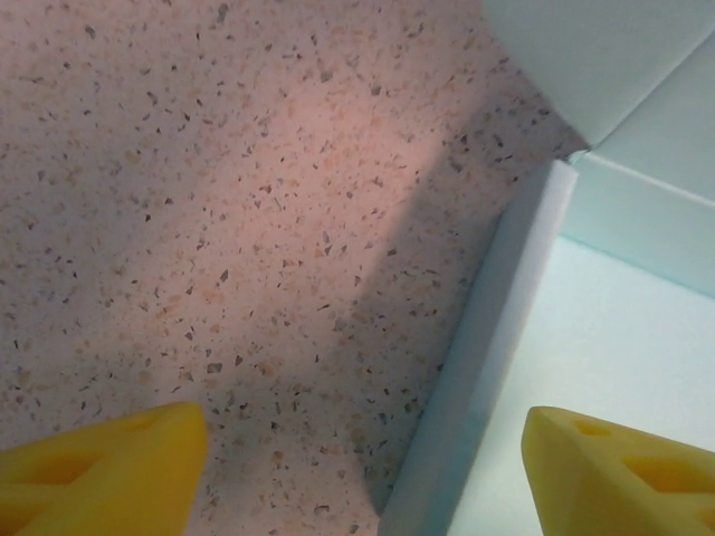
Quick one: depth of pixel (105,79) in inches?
Approx. 5.8 in
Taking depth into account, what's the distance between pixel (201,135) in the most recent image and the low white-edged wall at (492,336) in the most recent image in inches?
Approx. 4.4 in
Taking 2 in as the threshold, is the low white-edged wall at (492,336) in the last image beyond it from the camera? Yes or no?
Yes
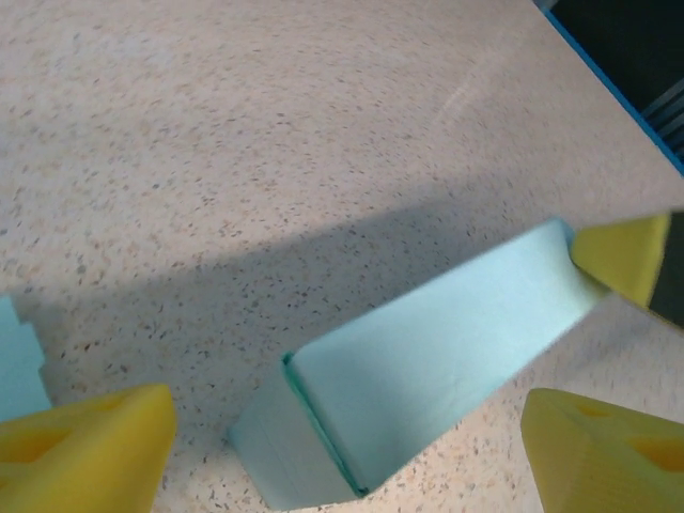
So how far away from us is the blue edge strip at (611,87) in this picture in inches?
Approx. 23.3 in
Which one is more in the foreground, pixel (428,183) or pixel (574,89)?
Pixel (428,183)
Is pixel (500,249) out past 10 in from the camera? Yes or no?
No
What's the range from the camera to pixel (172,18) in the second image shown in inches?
Approx. 12.3 in
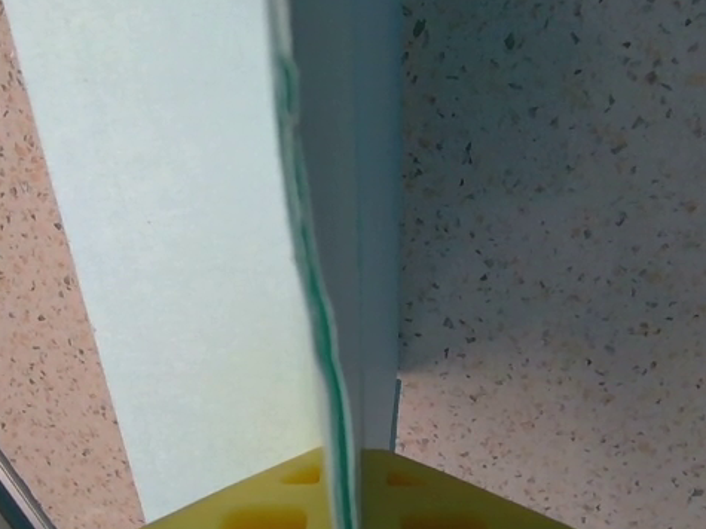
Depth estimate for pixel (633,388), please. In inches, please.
Approx. 7.9 in
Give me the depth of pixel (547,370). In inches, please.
Approx. 8.1 in
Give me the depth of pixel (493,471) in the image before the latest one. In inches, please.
Approx. 9.0 in
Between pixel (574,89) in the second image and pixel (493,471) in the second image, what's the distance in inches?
Approx. 19.3 in
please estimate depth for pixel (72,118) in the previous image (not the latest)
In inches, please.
Approx. 9.4 in
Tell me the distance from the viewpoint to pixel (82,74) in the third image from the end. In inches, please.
Approx. 5.8 in
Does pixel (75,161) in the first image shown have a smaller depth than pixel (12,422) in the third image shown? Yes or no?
Yes
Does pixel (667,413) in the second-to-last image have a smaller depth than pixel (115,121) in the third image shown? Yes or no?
No
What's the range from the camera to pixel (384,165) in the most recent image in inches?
Approx. 7.0 in
